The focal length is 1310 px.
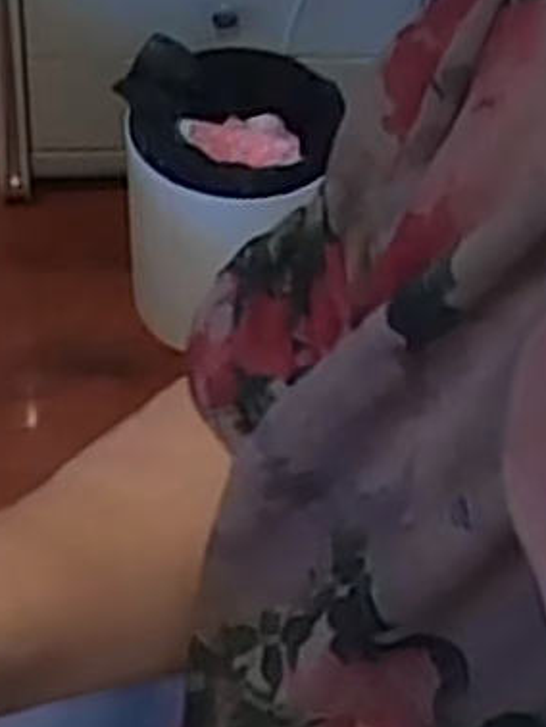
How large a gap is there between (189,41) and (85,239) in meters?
0.272

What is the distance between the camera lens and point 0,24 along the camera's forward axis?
4.303 ft

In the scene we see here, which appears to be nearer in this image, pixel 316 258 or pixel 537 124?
pixel 537 124

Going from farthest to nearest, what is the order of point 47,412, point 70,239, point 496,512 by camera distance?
1. point 70,239
2. point 47,412
3. point 496,512

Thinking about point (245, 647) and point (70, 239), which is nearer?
point (245, 647)

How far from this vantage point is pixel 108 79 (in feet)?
4.375

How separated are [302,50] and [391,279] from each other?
1.072 m

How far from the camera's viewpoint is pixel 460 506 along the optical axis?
0.294 meters

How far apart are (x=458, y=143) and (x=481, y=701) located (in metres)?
0.128

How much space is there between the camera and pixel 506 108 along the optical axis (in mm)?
293

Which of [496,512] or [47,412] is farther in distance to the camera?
[47,412]

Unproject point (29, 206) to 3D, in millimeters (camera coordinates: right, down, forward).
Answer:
(-277, -179, 1471)

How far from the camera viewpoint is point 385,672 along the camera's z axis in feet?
1.075

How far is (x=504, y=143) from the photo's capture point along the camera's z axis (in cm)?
29.6

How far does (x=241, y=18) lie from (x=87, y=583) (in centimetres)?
104.4

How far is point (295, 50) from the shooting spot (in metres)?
1.345

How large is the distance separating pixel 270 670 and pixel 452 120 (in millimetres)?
147

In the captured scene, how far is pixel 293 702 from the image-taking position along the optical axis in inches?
13.24

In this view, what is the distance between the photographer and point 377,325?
0.306 meters

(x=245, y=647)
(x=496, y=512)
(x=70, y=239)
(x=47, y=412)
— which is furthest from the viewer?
(x=70, y=239)

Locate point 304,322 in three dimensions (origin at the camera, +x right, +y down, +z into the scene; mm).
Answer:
(9, -12, 379)

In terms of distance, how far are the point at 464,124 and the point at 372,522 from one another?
10.1 cm

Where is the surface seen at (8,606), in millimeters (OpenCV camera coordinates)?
(-68, 63, 337)
